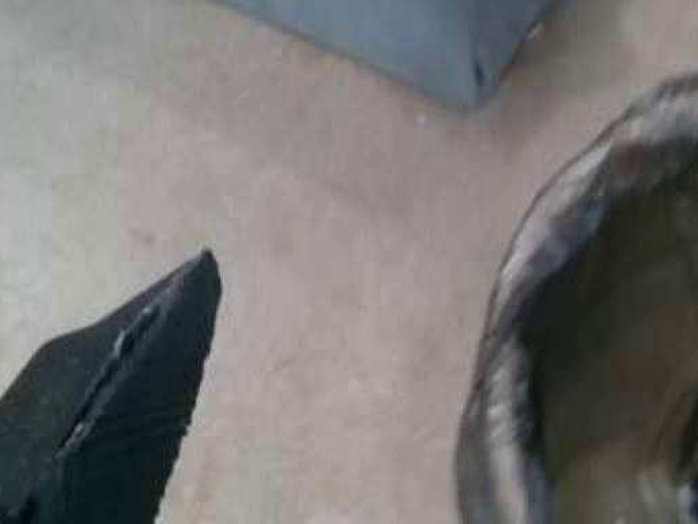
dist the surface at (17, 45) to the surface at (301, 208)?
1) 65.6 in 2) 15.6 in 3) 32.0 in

2

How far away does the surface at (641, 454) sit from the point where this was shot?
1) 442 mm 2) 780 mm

1

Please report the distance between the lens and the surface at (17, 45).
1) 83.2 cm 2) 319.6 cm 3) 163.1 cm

1

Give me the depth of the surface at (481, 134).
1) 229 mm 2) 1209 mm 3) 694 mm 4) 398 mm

3

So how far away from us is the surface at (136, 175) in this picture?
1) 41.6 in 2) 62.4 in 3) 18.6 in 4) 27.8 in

4

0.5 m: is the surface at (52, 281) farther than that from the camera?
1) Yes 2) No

1

